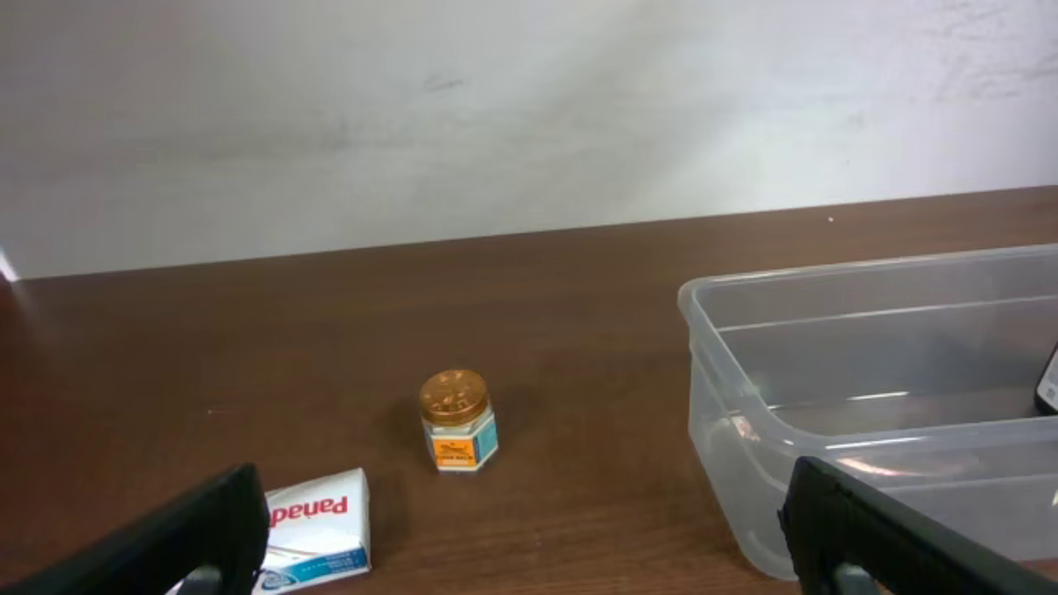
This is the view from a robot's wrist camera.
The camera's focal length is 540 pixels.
Determine the physical width of the jar located at column 453, row 395. Use centimetres. Use a full sentence.
Answer: The real-world width of the jar located at column 453, row 395 is close to 3.8 centimetres.
What's the biggest dimension of the jar located at column 453, row 395? Use centimetres. Use a full sentence.
Answer: Taking its longest dimension, the jar located at column 453, row 395 measures about 5.9 centimetres.
What depth would a depth sensor at the camera report for the jar located at column 453, row 395? Use centimetres. Use a full sentence.
Answer: From the lens, the jar located at column 453, row 395 is about 29.8 centimetres away.
Q: distance between the container located at column 868, row 362 and the jar located at column 453, row 395? Use centimetres. Reply in plain English.
Answer: Straight-line distance, the container located at column 868, row 362 to the jar located at column 453, row 395: 25.0 centimetres.
